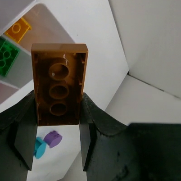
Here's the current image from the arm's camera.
Find the true width of the brown brick at <59, 82>. Use millimeters. Answer: ~32 mm
